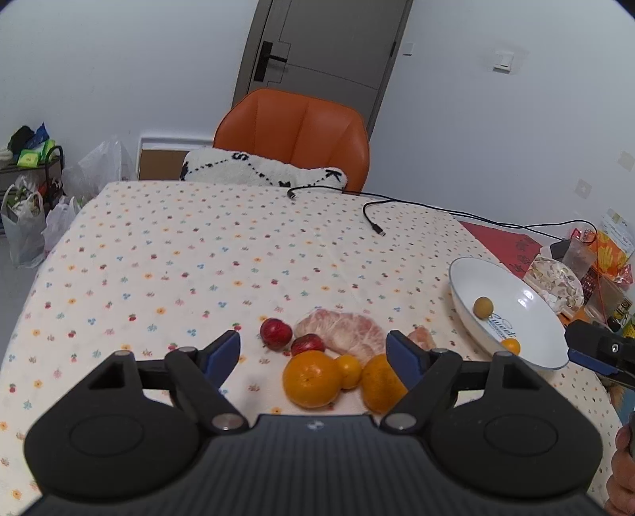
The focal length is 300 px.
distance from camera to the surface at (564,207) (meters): 0.699
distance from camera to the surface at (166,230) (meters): 0.313
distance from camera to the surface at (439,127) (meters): 1.210
